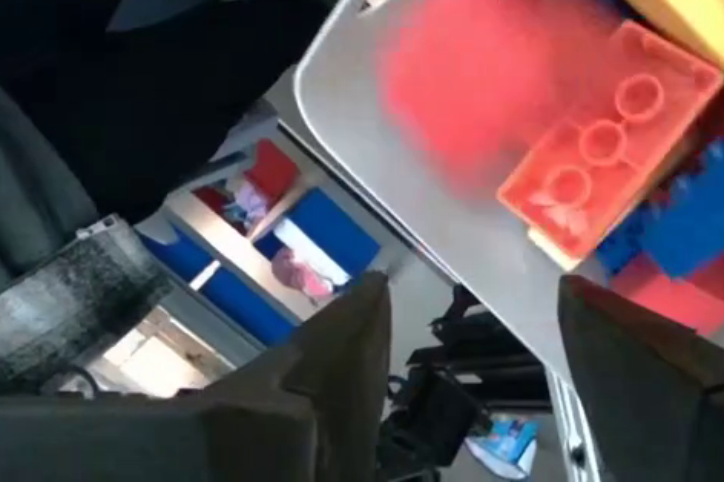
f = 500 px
> What's the actual width across the orange block at pixel (580,181)? Reply in plain English.
For the orange block at pixel (580,181), the width is 32mm.
> How long is the orange block at pixel (580,181)? Reply in plain English.
Based on the photo, the length of the orange block at pixel (580,181) is estimated at 68mm.
